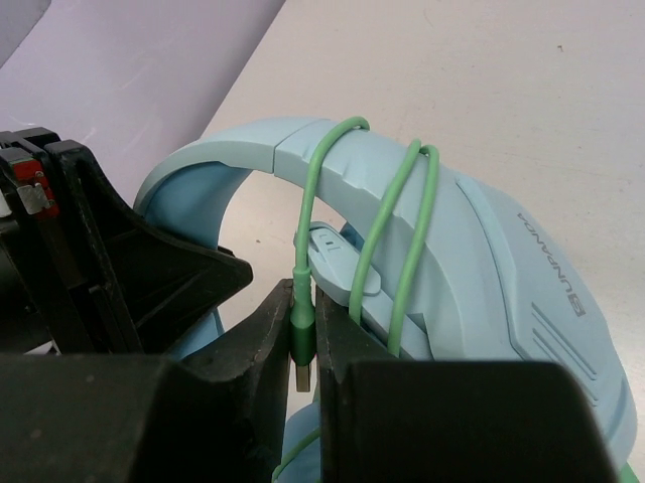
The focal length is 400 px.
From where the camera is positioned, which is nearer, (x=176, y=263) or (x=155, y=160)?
(x=176, y=263)

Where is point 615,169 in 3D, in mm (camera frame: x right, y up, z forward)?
(257, 69, 343)

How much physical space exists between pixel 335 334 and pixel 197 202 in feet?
0.353

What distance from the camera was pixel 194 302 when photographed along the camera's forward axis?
0.203m

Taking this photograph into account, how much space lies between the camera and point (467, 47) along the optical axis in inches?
18.92

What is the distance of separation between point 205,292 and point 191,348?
0.099 feet

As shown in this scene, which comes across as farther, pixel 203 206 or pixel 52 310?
pixel 203 206

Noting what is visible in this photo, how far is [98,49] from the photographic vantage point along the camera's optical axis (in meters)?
0.558

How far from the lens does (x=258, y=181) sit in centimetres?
56.5

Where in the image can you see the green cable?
(378, 231)

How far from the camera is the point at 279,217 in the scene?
1.694ft

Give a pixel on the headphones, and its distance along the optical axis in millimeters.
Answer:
(473, 251), 114 millimeters

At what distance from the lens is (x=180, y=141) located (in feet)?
2.271

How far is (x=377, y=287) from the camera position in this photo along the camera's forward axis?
0.384ft

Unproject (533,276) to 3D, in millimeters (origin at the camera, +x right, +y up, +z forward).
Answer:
(62, -9, 116)

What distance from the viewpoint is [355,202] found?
0.119 metres

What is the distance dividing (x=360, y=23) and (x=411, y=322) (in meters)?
0.607

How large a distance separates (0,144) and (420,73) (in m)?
0.466
